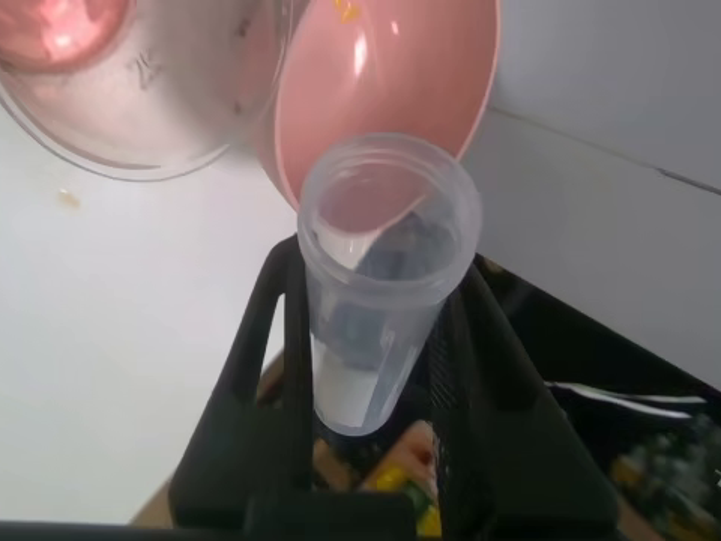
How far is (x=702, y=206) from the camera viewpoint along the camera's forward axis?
37.7cm

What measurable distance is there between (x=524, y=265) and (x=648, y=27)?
467 mm

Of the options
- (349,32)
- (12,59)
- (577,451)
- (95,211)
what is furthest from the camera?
(349,32)

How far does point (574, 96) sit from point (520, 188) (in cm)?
17.7

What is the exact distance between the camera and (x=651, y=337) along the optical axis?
63.0 cm

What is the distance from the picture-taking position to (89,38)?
19.0cm

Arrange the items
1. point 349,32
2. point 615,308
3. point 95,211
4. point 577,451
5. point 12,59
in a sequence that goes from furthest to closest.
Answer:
point 615,308
point 349,32
point 95,211
point 12,59
point 577,451

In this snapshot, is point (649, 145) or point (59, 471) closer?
point (59, 471)

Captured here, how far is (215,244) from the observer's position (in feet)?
0.964

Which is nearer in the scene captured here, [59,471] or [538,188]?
[59,471]

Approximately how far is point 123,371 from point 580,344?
33.39 inches

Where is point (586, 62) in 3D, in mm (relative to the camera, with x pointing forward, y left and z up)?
(337, -150, 139)

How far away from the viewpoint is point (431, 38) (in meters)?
0.277

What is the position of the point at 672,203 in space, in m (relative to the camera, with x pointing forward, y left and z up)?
(0.398, -0.243, 0.052)

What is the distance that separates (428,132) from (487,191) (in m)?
0.332

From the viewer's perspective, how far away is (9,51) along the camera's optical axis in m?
0.174

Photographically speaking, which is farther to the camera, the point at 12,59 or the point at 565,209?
the point at 565,209

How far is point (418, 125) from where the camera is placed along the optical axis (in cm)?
30.0

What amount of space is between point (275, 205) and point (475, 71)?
0.466 ft

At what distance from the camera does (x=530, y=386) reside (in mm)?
85

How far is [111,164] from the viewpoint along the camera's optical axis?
22.4cm

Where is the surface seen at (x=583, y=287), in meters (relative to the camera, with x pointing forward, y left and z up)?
(0.649, -0.286, -0.023)

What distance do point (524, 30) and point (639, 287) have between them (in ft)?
1.071
